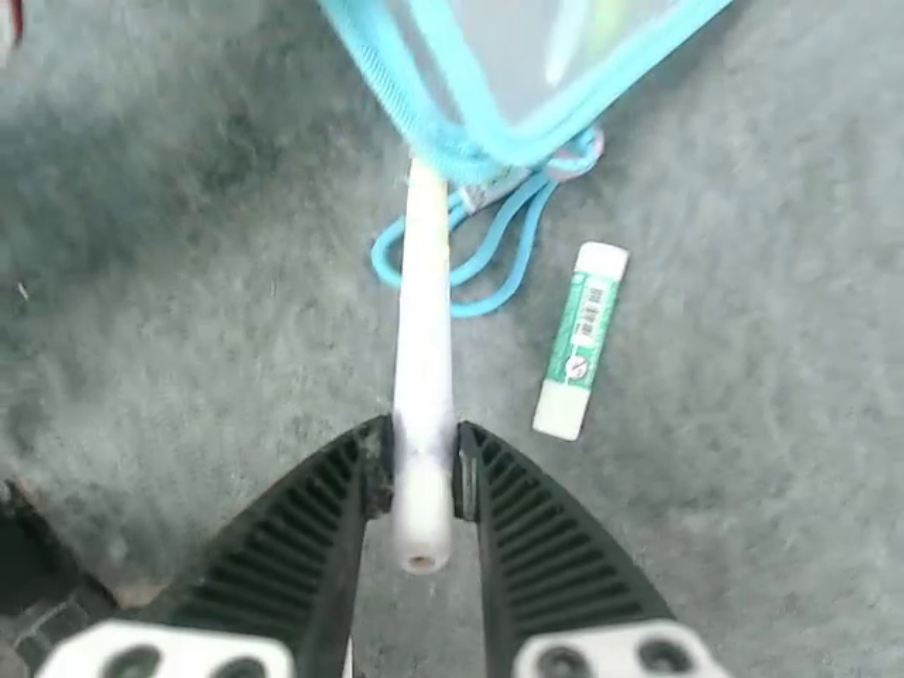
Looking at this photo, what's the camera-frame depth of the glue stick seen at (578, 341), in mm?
265 millimeters
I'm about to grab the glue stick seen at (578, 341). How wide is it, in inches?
0.8 inches
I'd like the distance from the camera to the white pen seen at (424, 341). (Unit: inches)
6.1 inches
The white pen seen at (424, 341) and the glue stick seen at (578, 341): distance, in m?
0.125 meters
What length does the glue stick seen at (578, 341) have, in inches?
3.3 inches
